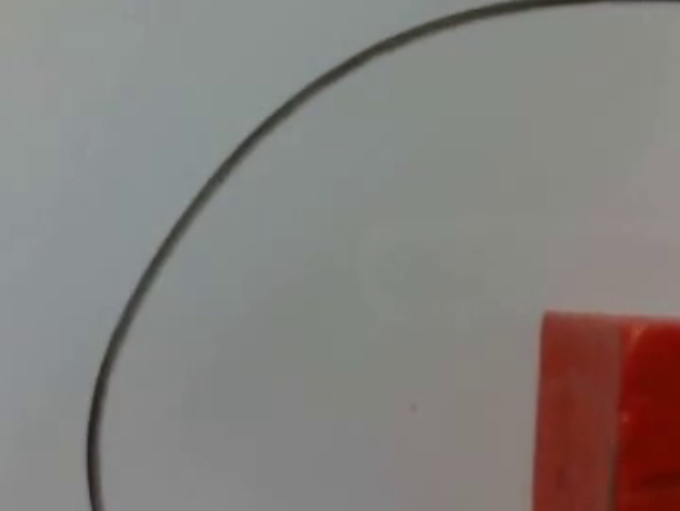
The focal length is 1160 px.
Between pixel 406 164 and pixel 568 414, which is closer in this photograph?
pixel 568 414

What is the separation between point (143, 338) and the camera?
13.9cm

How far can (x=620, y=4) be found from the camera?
0.454 ft

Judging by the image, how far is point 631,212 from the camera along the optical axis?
0.137m

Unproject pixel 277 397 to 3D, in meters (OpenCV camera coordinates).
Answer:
(-0.008, 0.017, 0.138)

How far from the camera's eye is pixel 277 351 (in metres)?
0.138

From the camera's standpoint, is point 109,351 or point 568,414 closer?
point 568,414

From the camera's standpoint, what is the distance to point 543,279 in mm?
137

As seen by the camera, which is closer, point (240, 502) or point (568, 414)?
point (568, 414)

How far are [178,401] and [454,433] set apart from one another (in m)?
0.033

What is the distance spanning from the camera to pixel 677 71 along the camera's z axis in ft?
0.452

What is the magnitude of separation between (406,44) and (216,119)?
24mm

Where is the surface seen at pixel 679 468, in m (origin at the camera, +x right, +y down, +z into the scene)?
(0.026, 0.016, 0.086)

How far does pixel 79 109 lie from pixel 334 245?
34 millimetres

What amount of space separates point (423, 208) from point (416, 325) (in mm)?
14

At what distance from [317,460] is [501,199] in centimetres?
3.8

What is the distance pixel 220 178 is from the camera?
0.140 m

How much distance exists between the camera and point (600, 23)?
13.8 cm

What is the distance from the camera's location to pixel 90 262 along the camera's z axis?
0.140 metres

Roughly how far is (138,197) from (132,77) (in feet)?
0.047

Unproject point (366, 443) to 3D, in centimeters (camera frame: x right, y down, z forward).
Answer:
(0.3, 2.2, 13.7)
